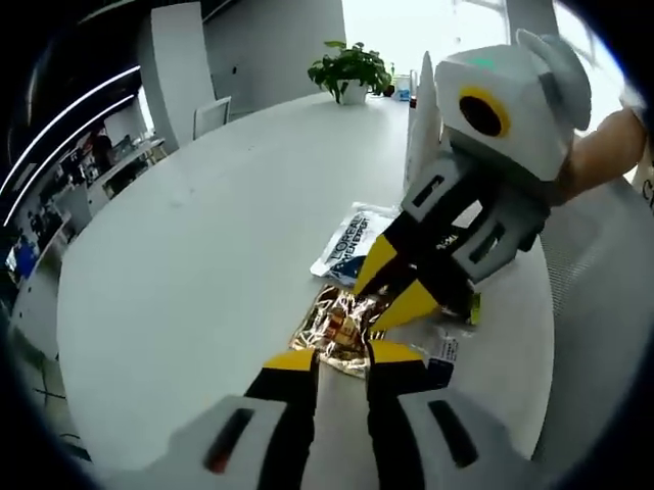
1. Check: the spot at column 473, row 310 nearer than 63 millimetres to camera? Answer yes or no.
no
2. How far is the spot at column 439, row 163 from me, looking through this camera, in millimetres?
~123 millimetres
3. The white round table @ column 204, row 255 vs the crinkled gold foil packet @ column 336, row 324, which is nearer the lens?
the crinkled gold foil packet
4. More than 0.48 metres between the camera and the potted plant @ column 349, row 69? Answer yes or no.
yes
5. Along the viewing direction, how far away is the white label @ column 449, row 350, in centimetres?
~13.3 centimetres
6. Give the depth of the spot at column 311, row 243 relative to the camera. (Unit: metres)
~0.226 metres
